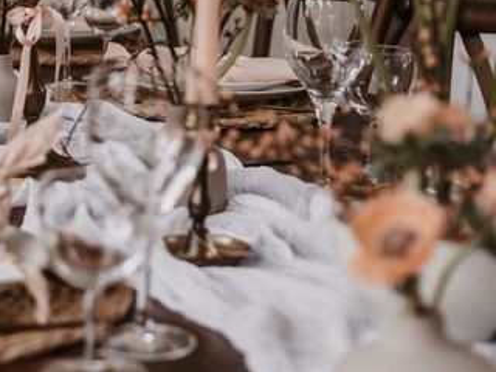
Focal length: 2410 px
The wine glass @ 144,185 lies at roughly 184.9 cm from the camera.
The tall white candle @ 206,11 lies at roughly 216.6 cm from the camera.
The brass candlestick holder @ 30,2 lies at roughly 279.8 cm from the camera.
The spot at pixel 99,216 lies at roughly 178.6 cm from the camera.
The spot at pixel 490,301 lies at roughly 183.2 cm from the camera.
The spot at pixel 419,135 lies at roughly 164.0 cm from the camera.
